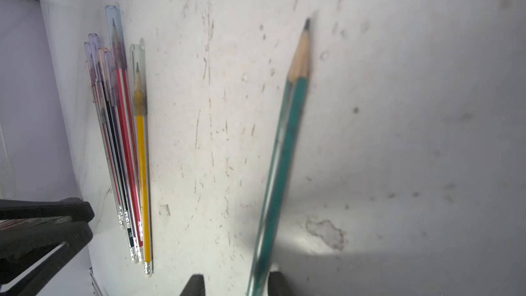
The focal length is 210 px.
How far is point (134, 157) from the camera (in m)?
0.20
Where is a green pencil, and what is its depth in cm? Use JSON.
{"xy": [296, 87], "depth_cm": 7.4}
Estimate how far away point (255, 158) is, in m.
0.10
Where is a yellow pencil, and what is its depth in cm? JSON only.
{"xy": [138, 96], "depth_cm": 16.5}
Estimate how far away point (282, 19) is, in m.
0.08
